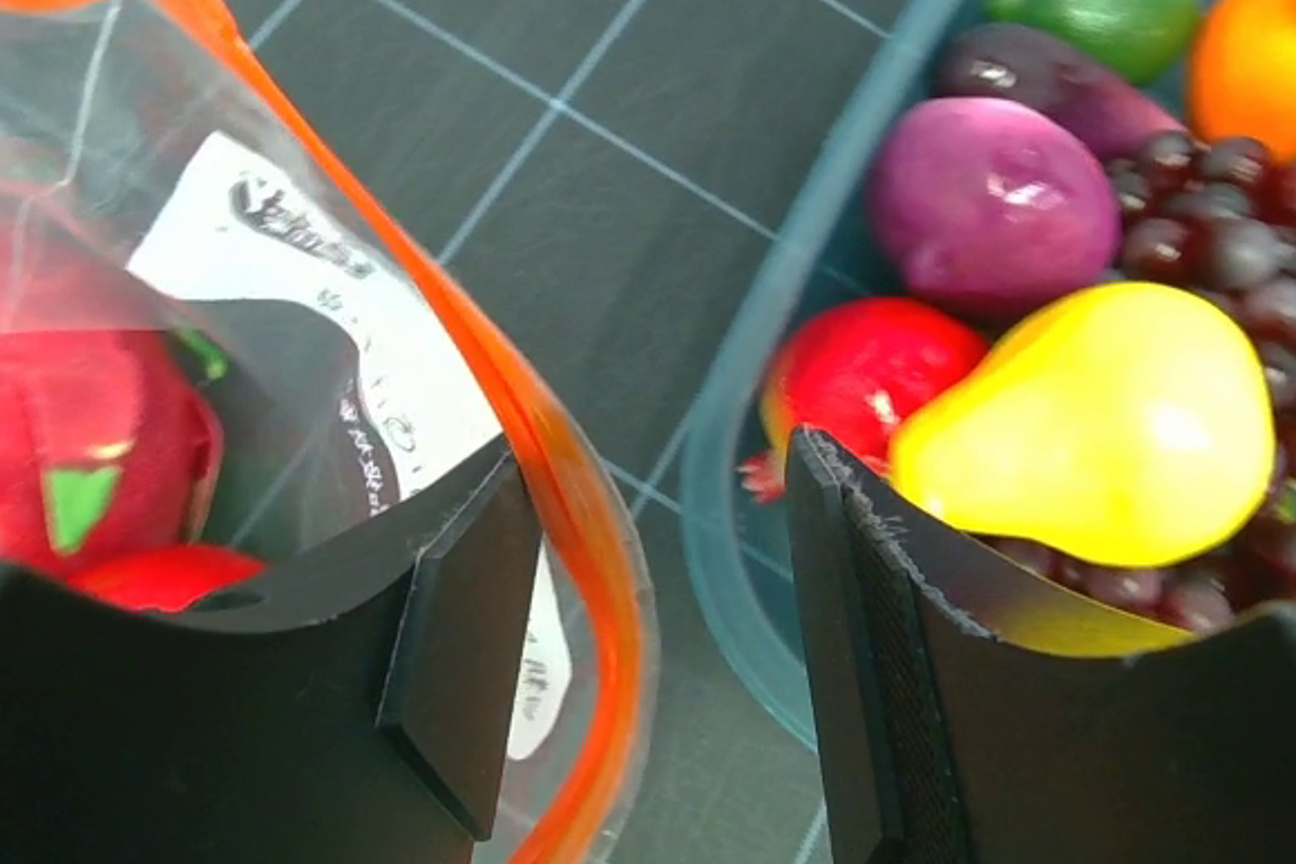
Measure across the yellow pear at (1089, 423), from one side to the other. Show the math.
Real size ≈ 6.6 cm
Opposite edges: (1059, 548), (1124, 282)
Size in pixels = √((1124 − 1059)² + (548 − 282)²) = 274 px
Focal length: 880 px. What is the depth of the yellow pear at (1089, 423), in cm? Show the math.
Distance from the camera = focal length × real size / size in pixels = 880 × 6.6 / 274 = 21.2 cm
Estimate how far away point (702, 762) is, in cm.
28.3
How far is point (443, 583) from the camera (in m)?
0.088
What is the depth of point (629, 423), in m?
0.307
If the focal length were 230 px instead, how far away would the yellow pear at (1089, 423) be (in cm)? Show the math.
Distance from the camera = focal length × real size / size in pixels = 230 × 6.6 / 274 = 5.5 cm
